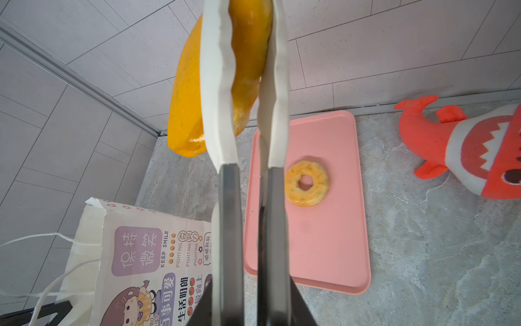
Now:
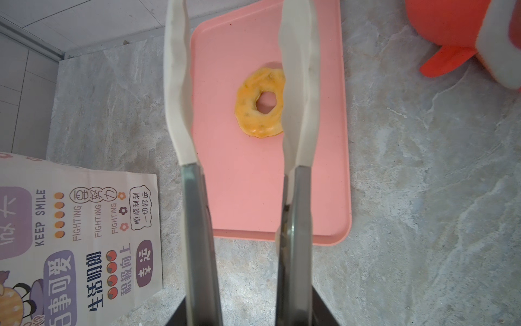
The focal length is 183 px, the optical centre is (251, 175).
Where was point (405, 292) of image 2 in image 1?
out of view
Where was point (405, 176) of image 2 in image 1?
[411, 246]
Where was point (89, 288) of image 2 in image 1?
[179, 303]
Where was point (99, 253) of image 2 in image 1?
[187, 279]
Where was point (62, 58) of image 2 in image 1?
[159, 134]
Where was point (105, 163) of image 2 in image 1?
[180, 211]
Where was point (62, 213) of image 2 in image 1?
[173, 247]
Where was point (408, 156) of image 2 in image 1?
[412, 231]
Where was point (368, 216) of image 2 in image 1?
[384, 275]
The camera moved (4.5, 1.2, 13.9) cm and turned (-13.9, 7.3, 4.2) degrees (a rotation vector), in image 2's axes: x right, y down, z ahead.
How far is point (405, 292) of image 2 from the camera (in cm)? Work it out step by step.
Match in image 1: out of view, so can't triangulate
Estimated depth ≈ 23.1 cm
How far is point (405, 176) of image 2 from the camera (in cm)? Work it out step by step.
Match in image 1: (411, 246)
Lens distortion: small
With the camera's turn undone = (411, 246) rotated by (13.9, -7.3, -4.2) degrees = (370, 185)
Disparity in x = 370 − 405 = -35 px
Pixels from centre = 370 − 251 = 119 px
Depth = (focal length × move right − pixels from centre × move ahead) ÷ disparity = (183 × 4.5 − 119 × 13.9) ÷ (-35) = (823.5 − 1654.1) ÷ (-35) = -830.6 ÷ (-35) = 23.7 cm
